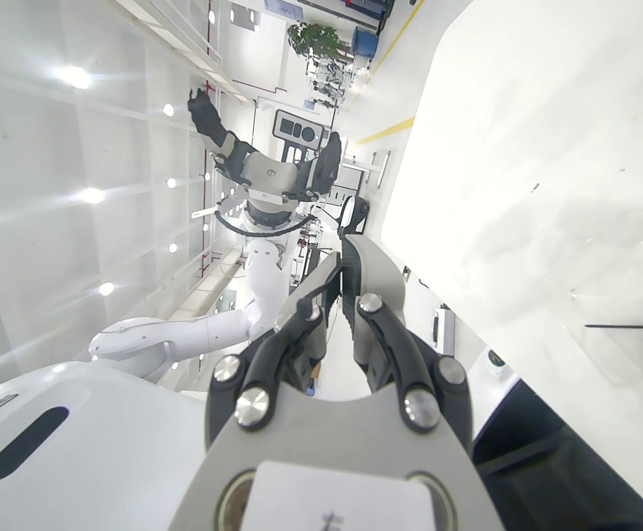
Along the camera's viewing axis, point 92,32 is 12 feet out.
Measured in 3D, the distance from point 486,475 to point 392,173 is 8 feet.
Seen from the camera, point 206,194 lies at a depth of 23 feet.
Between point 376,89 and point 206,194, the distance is 19 feet.
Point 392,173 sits 9 feet from the camera.
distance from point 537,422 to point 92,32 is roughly 22 feet
